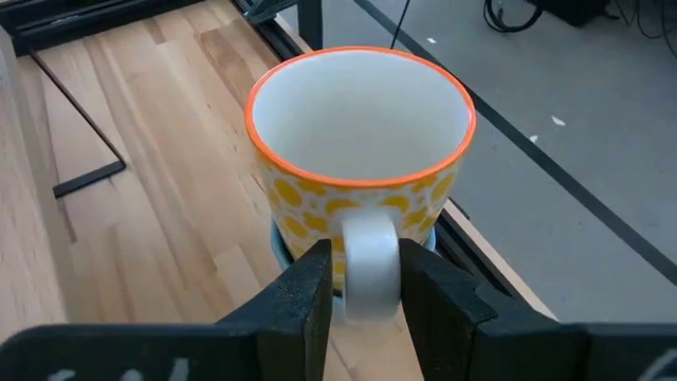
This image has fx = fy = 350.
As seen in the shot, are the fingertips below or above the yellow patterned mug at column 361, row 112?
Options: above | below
below

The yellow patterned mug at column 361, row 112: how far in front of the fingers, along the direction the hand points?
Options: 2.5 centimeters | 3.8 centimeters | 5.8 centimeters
5.8 centimeters

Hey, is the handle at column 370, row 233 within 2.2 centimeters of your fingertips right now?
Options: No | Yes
Yes

